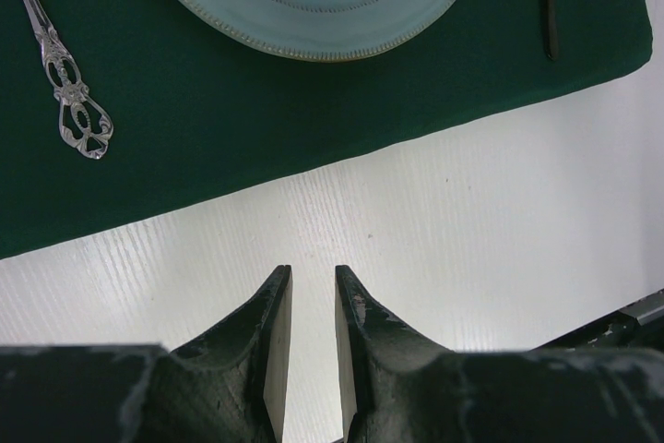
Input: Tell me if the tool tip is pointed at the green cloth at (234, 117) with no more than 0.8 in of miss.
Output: no
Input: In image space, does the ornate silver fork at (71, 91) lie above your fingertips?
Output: Yes.
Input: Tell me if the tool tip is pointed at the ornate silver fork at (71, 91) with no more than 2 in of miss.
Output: no
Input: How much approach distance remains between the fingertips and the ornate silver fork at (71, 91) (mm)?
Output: 101 mm more.
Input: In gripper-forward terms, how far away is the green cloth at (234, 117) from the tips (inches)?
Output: Still 4.4 in.
